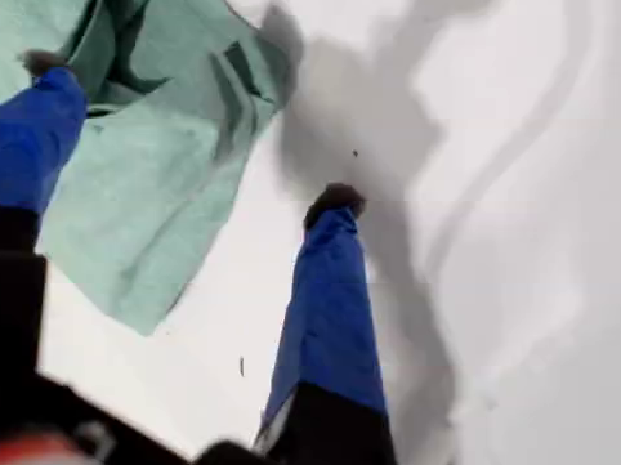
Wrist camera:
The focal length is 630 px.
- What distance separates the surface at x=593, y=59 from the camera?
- approximately 268 mm
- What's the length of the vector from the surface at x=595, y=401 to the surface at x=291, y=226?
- approximately 174 mm
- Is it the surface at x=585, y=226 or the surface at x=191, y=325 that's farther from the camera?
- the surface at x=191, y=325
